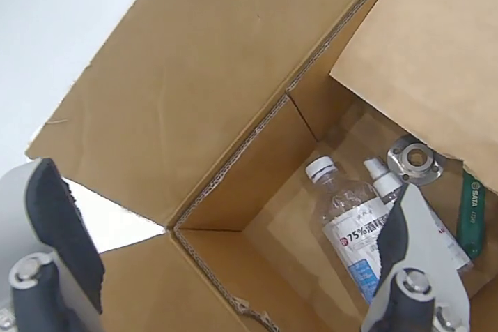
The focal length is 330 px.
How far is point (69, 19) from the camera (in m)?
1.610
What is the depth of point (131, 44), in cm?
20.9
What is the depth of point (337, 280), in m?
0.348
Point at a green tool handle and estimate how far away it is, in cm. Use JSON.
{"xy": [469, 227], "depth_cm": 30.6}
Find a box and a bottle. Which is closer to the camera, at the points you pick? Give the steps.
Box: at (299, 28), depth: about 24.2 cm
Bottle: at (352, 214), depth: about 31.3 cm
Depths: 24.2 < 31.3
Closer: box
